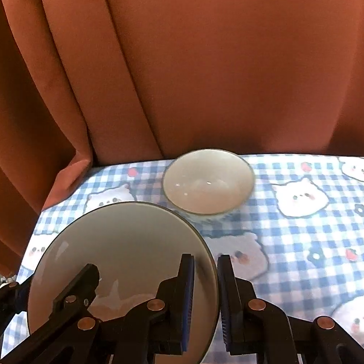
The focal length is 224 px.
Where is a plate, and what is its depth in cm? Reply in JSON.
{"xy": [121, 247], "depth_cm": 14.6}
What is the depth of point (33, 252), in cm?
31.3
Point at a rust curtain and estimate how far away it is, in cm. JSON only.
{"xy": [242, 65], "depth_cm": 27.6}
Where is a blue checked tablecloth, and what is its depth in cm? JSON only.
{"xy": [350, 247], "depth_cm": 29.0}
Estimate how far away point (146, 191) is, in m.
0.381
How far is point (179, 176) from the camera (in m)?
0.325
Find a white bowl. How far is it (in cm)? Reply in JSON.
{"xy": [209, 182], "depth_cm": 34.3}
